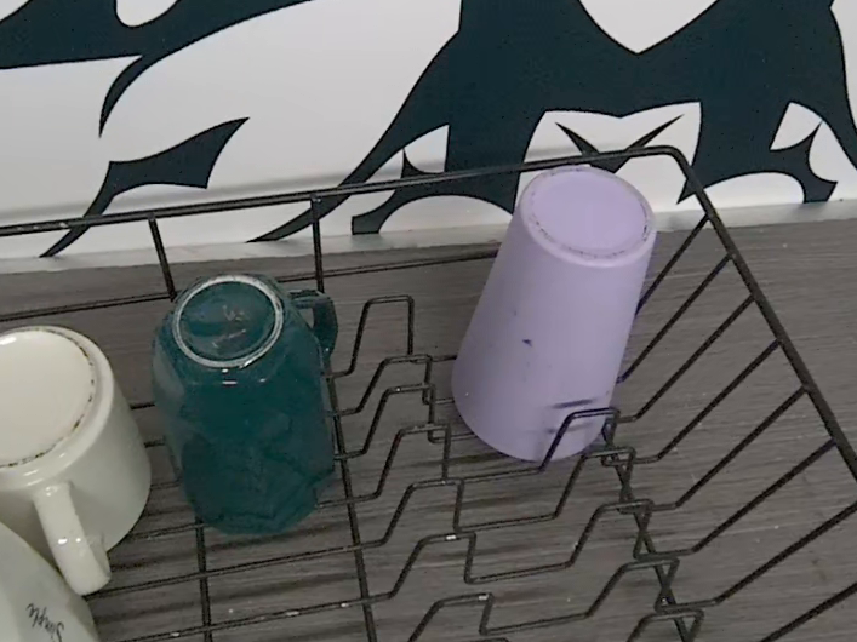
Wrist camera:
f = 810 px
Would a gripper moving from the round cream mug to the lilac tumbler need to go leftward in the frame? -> no
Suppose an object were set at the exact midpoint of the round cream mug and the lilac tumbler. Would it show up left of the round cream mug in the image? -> no
